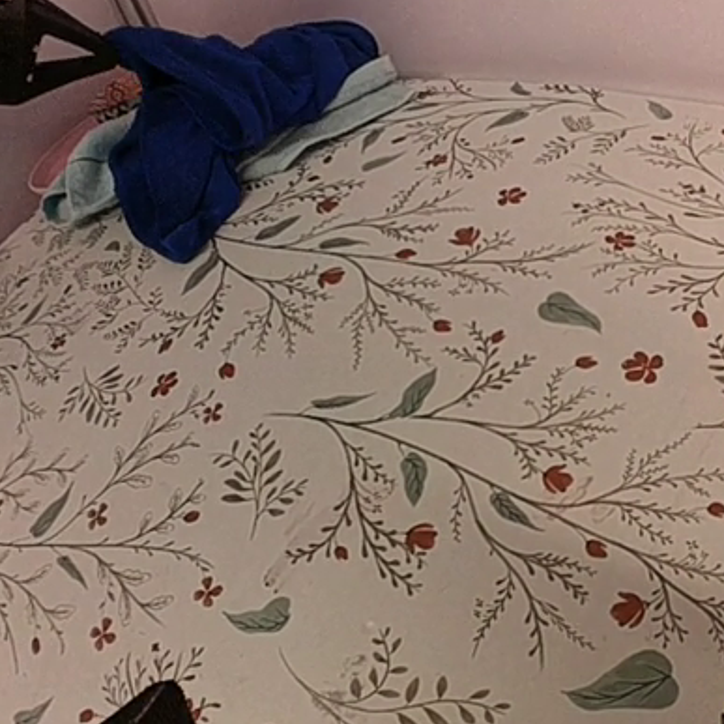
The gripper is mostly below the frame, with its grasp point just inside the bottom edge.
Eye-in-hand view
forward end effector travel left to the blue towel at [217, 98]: 36.5 centimetres
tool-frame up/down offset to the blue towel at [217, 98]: Up: 10.6 centimetres
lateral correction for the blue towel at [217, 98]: Left
